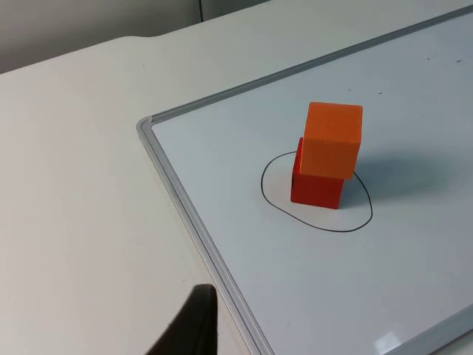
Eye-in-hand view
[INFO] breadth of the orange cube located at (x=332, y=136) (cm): 4.9
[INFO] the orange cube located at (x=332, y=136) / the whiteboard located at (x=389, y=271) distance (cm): 13.6
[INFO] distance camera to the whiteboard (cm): 42.0
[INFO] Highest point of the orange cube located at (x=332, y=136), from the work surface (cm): 10.8
